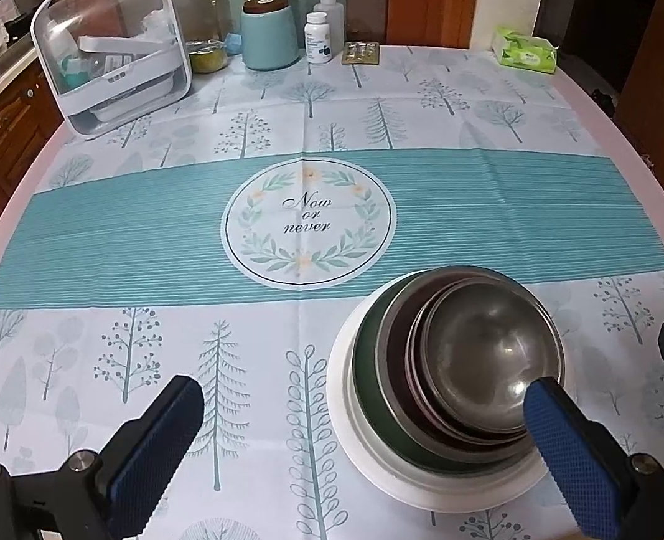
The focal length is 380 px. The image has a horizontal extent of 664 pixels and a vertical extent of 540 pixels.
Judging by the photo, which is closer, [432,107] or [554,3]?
[432,107]

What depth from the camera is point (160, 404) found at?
94mm

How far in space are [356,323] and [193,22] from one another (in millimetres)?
784

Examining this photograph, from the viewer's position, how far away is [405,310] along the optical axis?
0.267 metres

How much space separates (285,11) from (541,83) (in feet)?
1.715

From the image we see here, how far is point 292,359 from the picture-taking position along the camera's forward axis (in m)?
0.338

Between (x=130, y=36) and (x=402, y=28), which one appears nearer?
(x=130, y=36)

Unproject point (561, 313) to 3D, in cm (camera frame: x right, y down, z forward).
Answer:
(23.8, 4.6, 34.7)

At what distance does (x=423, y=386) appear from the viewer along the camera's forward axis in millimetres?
228

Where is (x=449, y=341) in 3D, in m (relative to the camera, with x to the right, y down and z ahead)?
(0.078, 0.048, 0.245)

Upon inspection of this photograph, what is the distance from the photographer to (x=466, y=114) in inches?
21.74

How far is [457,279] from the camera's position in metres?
0.266

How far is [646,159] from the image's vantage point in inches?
57.36

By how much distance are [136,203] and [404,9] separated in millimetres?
654

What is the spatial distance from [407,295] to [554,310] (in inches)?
7.58

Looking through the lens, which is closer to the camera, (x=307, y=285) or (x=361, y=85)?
(x=307, y=285)

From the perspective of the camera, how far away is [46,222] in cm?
46.6

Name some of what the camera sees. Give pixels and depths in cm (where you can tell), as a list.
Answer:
- teal band [486, 217]
- blister pack [360, 52]: 68.2 cm
- clear white-framed container [112, 48]
- teal canister [269, 33]: 59.8 cm
- white plate [355, 428]: 28.6 cm
- green tissue pack [523, 52]: 64.4 cm
